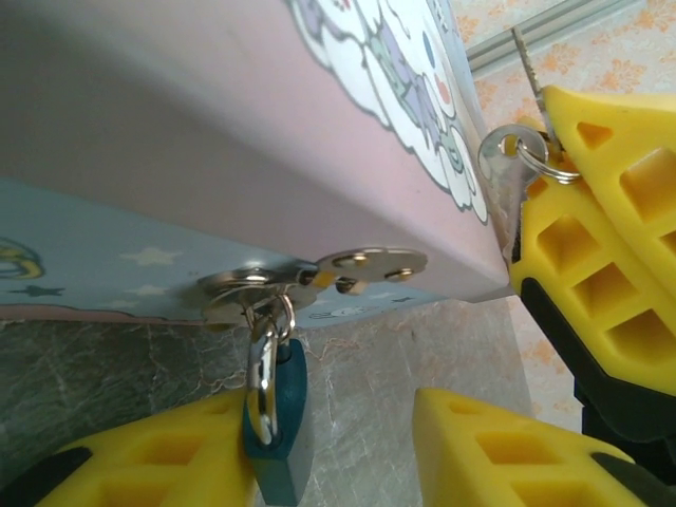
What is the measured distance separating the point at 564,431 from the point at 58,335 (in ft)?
0.31

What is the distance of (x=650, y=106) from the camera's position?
0.07 m

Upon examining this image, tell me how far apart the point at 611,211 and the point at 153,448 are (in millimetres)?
94

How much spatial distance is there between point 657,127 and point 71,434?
12.1cm

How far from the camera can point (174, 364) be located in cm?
10.1

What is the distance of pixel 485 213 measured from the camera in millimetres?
88

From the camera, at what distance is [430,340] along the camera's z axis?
258 millimetres

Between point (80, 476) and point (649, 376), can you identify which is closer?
point (80, 476)

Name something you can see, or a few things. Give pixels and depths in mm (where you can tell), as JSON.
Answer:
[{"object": "hasp", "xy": [338, 269]}, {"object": "padlock", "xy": [283, 445], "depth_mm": 72}, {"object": "key", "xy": [528, 72]}]

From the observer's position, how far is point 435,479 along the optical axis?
77mm

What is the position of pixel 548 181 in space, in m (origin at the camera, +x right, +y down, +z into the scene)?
(0.045, -0.015, 0.086)

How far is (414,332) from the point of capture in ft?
0.79

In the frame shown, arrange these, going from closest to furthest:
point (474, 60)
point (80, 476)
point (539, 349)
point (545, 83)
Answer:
point (80, 476) < point (539, 349) < point (545, 83) < point (474, 60)

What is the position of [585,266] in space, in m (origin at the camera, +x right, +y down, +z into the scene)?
(0.052, 0.002, 0.084)

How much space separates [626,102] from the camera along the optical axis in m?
0.08

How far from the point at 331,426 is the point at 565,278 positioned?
0.10m

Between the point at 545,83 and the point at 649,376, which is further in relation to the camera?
the point at 545,83

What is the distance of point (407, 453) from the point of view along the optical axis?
19.1 centimetres
